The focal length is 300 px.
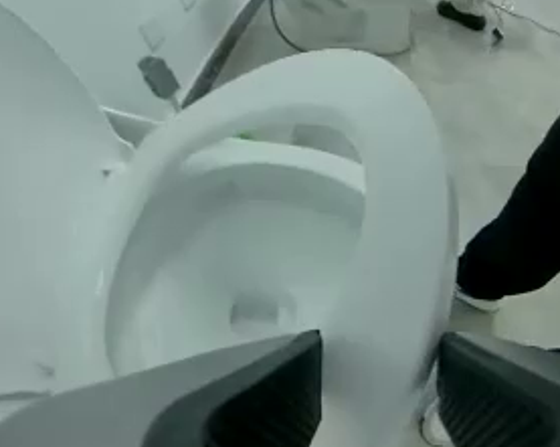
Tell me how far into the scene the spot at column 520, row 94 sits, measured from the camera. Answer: 80.3cm
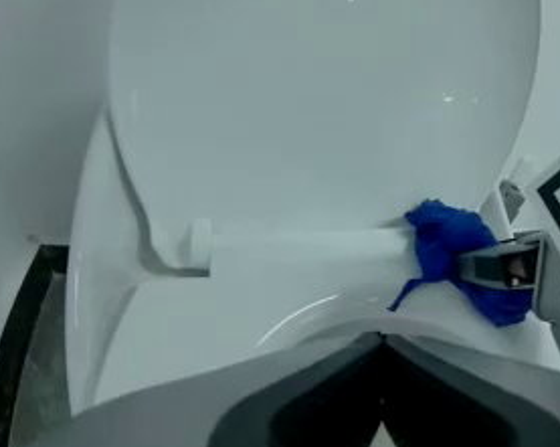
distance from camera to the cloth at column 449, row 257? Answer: 24.7cm
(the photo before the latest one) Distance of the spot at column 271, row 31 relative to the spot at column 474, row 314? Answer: 144.0cm
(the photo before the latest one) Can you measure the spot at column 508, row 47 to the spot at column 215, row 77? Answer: 126.9cm
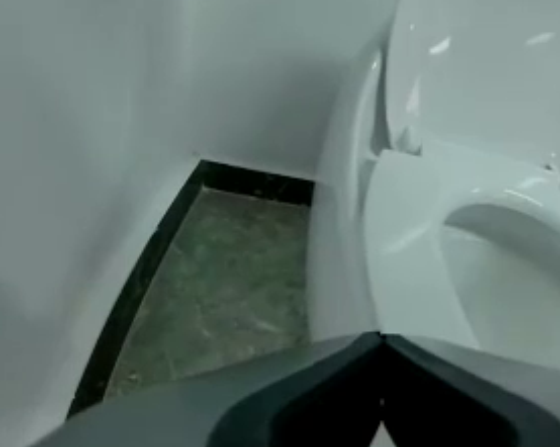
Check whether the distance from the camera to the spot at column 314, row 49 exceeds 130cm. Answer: no
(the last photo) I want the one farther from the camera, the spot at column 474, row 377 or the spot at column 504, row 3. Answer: the spot at column 504, row 3
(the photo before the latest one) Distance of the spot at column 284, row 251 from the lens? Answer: 26.5cm
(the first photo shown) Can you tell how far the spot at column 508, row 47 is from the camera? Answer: 90.7cm
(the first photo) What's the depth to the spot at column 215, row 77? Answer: 123.3cm
